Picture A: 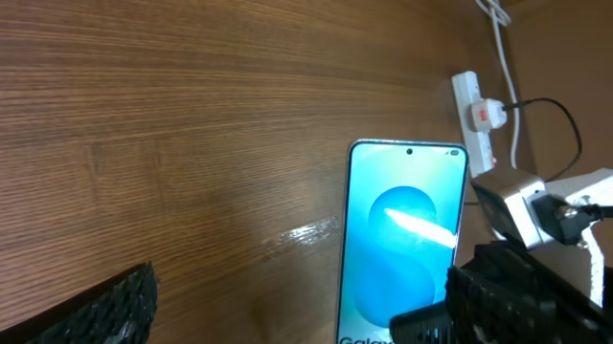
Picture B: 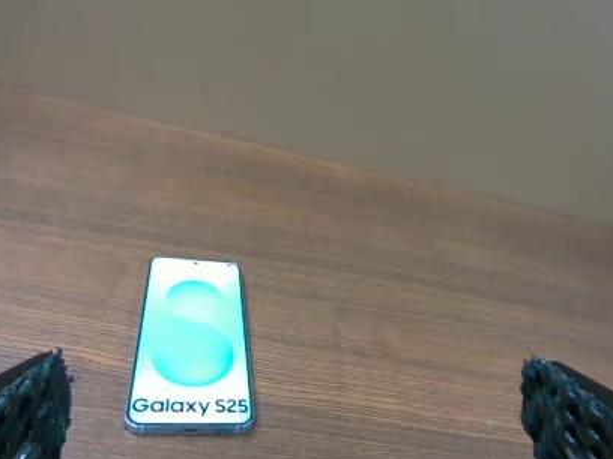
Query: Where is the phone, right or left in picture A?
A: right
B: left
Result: A
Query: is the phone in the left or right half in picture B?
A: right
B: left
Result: B
